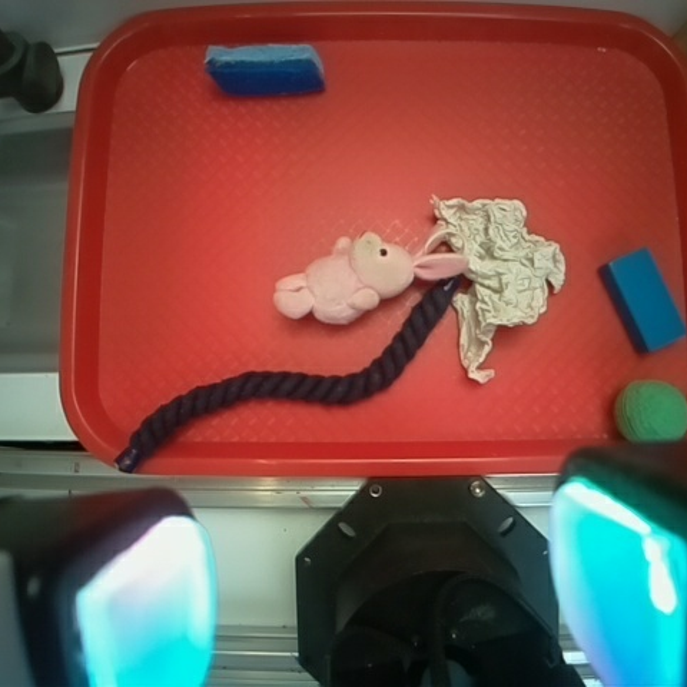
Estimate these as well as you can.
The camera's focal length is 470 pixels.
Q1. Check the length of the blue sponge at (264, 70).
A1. Estimated 0.070 metres.

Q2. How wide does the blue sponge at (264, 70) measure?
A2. About 0.030 metres across.

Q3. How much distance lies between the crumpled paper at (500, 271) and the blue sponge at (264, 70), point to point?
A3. roughly 0.188 metres

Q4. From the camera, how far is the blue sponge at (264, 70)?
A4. Somewhere near 0.281 metres.

